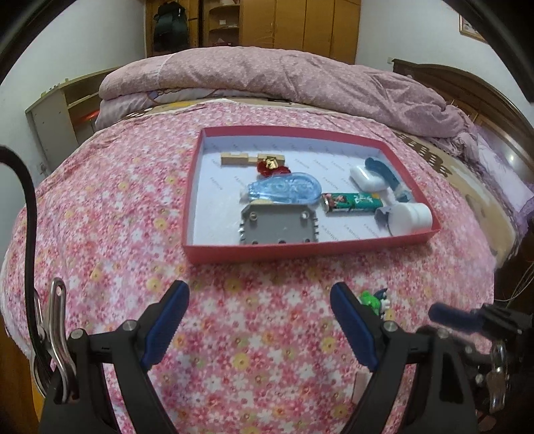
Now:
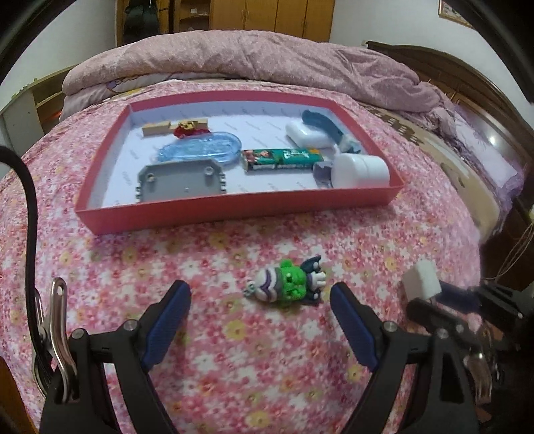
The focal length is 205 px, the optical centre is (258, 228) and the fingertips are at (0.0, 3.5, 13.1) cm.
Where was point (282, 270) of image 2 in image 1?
[365, 298]
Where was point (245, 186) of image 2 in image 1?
[327, 227]
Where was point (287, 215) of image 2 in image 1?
[359, 253]
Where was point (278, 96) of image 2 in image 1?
[339, 136]
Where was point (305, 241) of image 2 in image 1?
[373, 274]
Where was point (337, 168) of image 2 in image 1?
[395, 215]
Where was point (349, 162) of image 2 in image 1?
[406, 211]
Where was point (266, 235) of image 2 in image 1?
[346, 270]
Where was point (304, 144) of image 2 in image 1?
[368, 188]
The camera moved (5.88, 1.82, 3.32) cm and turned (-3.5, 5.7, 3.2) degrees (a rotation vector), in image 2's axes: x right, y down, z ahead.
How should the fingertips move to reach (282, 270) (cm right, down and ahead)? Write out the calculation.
Match in image 1: (365, 298)
Lens distortion: too large to triangulate
Estimated depth ≈ 11.8 cm
Right of the camera = (x - centre x) · depth / focal length = (282 - 258) · 11.8 / 205 = 1.4 cm
Down from the camera = (y - centre y) · depth / focal length = (270 - 228) · 11.8 / 205 = 2.4 cm
Offset = (right, down, depth) - fingertips = (1.4, 2.4, 11.8) - (0.0, 3.5, 13.1) = (1.4, -1.1, -1.3) cm
Is that point where the fingertips would close? maybe
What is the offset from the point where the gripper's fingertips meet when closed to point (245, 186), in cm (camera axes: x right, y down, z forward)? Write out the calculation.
Match in image 1: (327, 227)
Lens distortion: small
Without the rotation = (327, 227) rotated by (3.5, -5.7, -3.2) degrees = (305, 211)
Parallax in x = 305 - 245 = 60 px
Pixels from centre = 305 - 258 = 47 px
Depth = (focal length · move right - pixels from centre · move ahead) / parallax = (205 · 5.88 - 47 · 3.32) / 60 = (1205.4 - 156.04) / 60 = 1049.36 / 60 = 17.5 cm
Right of the camera = (x - centre x) · depth / focal length = (245 - 258) · 17.5 / 205 = -1.1 cm
Down from the camera = (y - centre y) · depth / focal length = (186 - 228) · 17.5 / 205 = -3.6 cm
Offset = (right, down, depth) - fingertips = (-1.1, -3.6, 17.5) - (0.0, 3.5, 13.1) = (-1.1, -7.1, 4.4) cm
Is that point where the fingertips would close? no
